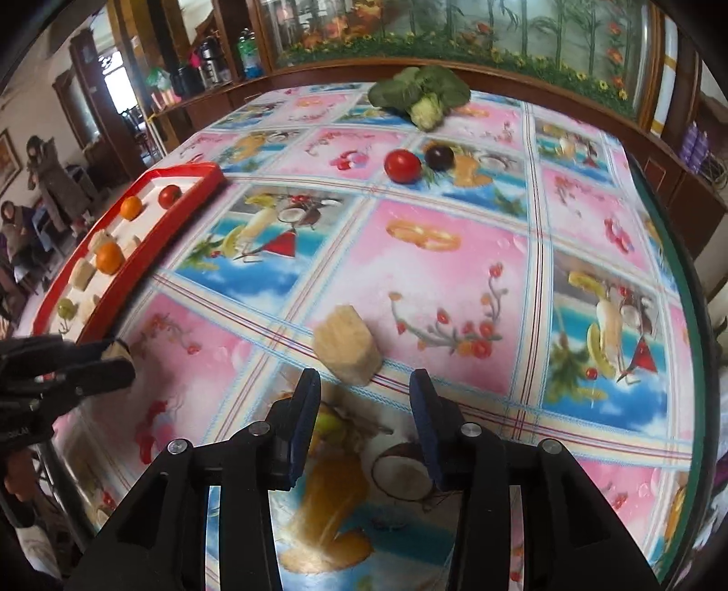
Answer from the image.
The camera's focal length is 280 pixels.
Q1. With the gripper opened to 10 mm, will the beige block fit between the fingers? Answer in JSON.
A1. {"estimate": false}

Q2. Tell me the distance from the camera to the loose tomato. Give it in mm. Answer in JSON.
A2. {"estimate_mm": 212}

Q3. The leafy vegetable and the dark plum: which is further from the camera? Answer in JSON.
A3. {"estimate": "leafy vegetable"}

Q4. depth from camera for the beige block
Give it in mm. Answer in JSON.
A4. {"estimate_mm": 118}

